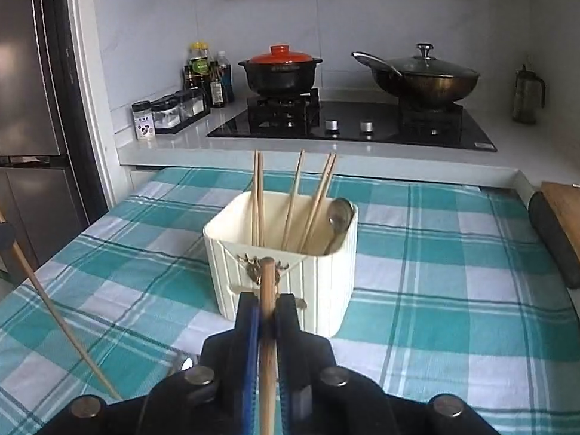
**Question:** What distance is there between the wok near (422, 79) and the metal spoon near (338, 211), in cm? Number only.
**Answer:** 57.5

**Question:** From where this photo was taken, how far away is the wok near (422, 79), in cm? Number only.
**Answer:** 82.2

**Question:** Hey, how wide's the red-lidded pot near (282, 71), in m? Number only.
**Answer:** 0.208

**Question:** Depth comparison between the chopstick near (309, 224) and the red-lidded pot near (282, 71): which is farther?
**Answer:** red-lidded pot

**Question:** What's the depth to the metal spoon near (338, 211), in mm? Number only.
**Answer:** 453

